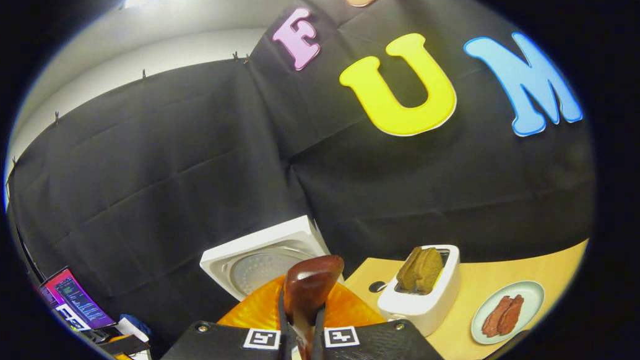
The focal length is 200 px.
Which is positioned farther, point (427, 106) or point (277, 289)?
point (427, 106)

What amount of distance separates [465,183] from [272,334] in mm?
558

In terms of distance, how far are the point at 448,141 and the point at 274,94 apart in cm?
60.8

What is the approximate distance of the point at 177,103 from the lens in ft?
2.238

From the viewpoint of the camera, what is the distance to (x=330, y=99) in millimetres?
568

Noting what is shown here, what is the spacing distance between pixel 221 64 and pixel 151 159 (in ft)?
2.077

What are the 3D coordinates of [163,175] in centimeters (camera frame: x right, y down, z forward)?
(-61.7, -3.3, 61.5)

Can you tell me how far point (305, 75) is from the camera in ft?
1.929

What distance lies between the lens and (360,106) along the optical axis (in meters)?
0.535

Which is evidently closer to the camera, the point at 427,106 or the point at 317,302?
the point at 317,302

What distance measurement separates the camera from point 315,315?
0.085 metres

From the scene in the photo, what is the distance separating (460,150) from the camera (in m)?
0.437

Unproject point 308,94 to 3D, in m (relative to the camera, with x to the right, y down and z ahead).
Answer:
(-0.030, -0.315, 0.593)

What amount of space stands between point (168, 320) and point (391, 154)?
45.31 inches

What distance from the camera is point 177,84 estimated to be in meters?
0.696

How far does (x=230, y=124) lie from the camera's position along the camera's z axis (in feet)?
2.480

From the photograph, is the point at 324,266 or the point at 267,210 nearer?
the point at 324,266
